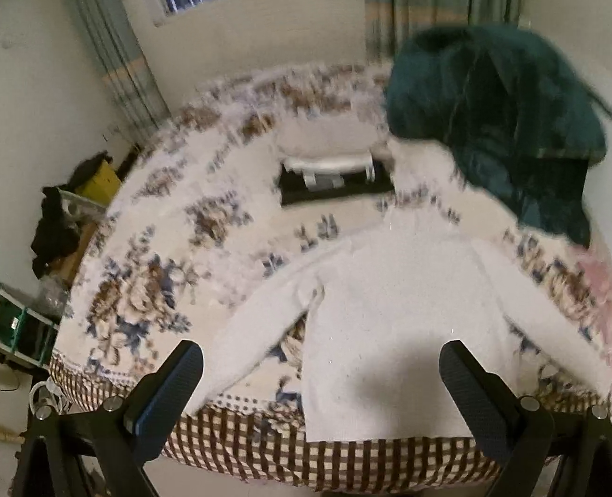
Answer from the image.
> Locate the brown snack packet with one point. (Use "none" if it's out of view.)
none
> Estimate, in the real 3D scene, the distance from point (110, 318) to point (218, 452). Give it in millimetres. Leave out the unit.
437
> Locate a white sweater with one point. (Use "none" if it's out of view.)
(392, 314)
> Q: distance between point (121, 257) and the floral bedspread at (162, 229) (millimetres)? Leave out the unit. (Use "none" if it's out of view.)
155
